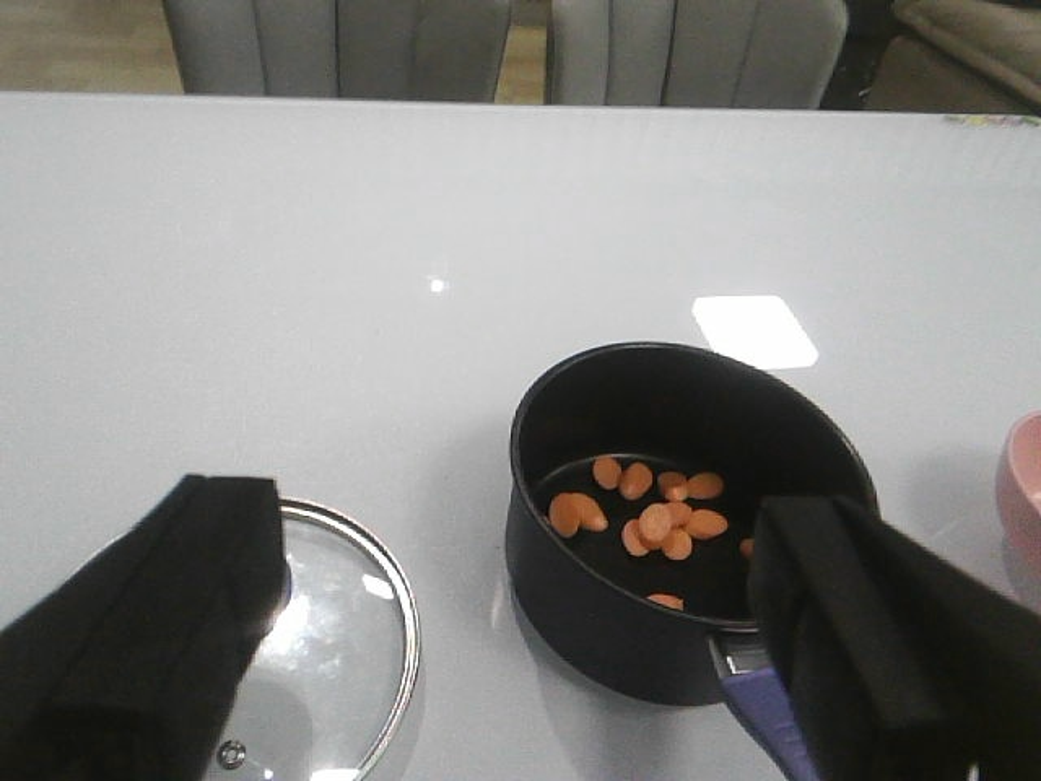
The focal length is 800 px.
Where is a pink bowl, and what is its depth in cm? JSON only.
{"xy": [1017, 484], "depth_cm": 41.0}
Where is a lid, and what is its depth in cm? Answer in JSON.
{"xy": [327, 684], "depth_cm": 35.9}
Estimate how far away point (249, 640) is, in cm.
9.4
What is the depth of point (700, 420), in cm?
44.1
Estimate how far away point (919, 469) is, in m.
0.50
